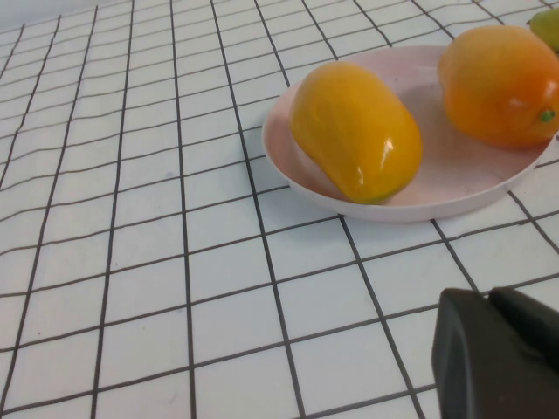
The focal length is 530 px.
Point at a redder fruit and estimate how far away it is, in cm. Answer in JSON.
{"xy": [502, 83], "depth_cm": 28.8}
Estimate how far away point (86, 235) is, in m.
0.34
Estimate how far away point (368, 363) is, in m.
0.24
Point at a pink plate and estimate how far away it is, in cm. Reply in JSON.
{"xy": [419, 205], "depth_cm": 28.2}
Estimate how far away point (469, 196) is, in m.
0.28
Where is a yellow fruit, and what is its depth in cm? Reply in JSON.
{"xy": [358, 131], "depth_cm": 28.5}
